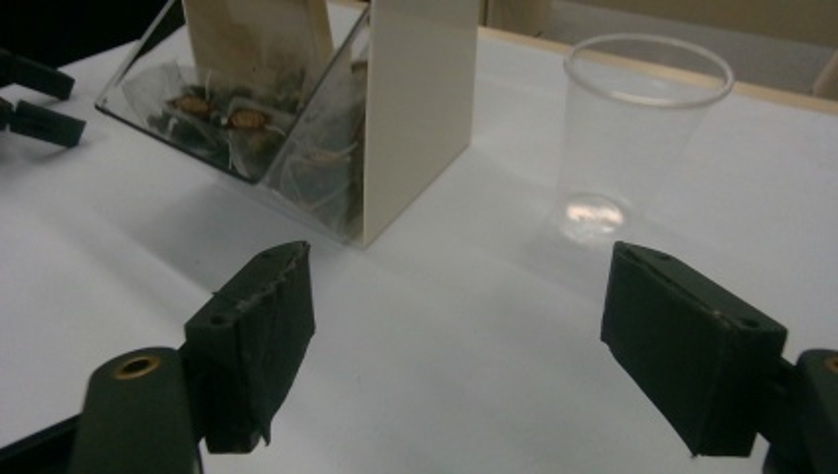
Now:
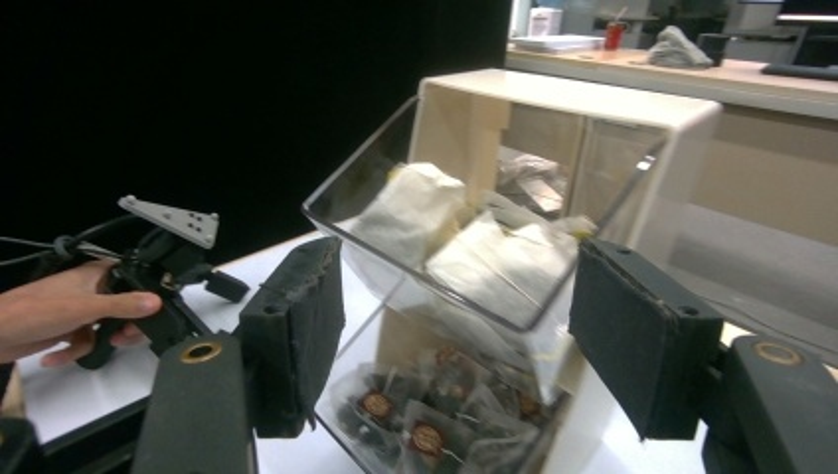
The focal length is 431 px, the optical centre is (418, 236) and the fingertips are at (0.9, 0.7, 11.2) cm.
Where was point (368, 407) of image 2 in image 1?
[181, 105]
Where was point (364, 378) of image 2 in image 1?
[181, 88]
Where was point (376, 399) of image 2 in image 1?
[192, 101]
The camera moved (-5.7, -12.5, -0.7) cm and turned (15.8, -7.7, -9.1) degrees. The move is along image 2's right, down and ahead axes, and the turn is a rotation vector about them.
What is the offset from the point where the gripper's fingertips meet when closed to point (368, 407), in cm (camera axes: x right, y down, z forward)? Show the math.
Same point in image 1: (181, 105)
Lens distortion: small
Without the rotation = (181, 105) rotated by (-15.8, 7.7, 9.1) degrees = (273, 204)
Shift in y = 204 - 407 = -203 px
Pixels from centre = 204 - 236 = -32 px
Depth = (focal length * move down - pixels from centre * move ahead) / shift = (431 * (-12.5) - (-32) * (-0.7)) / (-203) = (-5387.5 - 22.4) / (-203) = -5409.9 / (-203) = 26.6 cm
Right of the camera = (x - centre x) * depth / focal length = (368 - 418) * 26.6 / 431 = -3.1 cm
Down from the camera = (y - centre y) * depth / focal length = (407 - 236) * 26.6 / 431 = 10.6 cm
Offset = (right, down, depth) - fingertips = (-3.1, 10.6, 26.6) - (0.9, 0.7, 11.2) = (-4.0, 9.9, 15.4) cm
If I closed now, would that point be between the fingertips? no
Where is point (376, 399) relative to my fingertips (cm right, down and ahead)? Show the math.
Same point in image 1: (192, 101)
Lens distortion: small
Without the rotation = (192, 101) rotated by (-15.8, 7.7, 9.1) degrees = (283, 202)
Shift in y = 202 - 399 = -197 px
Pixels from centre = 202 - 236 = -34 px
Depth = (focal length * move down - pixels from centre * move ahead) / shift = (431 * (-12.5) - (-34) * (-0.7)) / (-197) = (-5387.5 - 23.8) / (-197) = -5411.3 / (-197) = 27.5 cm
Right of the camera = (x - centre x) * depth / focal length = (376 - 418) * 27.5 / 431 = -2.7 cm
Down from the camera = (y - centre y) * depth / focal length = (399 - 236) * 27.5 / 431 = 10.4 cm
Offset = (right, down, depth) - fingertips = (-2.7, 10.4, 27.5) - (0.9, 0.7, 11.2) = (-3.6, 9.7, 16.3) cm
If I closed now, would that point be between the fingertips? no
